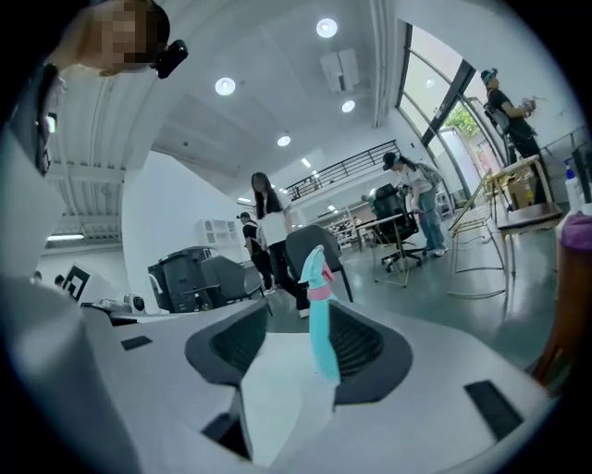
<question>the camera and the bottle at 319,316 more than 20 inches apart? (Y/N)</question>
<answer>N</answer>
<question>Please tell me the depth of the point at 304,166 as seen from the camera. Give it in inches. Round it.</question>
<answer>253 inches</answer>
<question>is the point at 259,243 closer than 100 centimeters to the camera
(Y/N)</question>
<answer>N</answer>
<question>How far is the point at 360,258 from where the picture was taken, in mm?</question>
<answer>2843 millimeters</answer>
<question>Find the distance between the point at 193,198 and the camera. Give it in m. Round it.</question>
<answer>2.71 meters</answer>
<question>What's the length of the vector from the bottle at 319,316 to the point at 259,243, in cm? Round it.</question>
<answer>250 centimeters</answer>
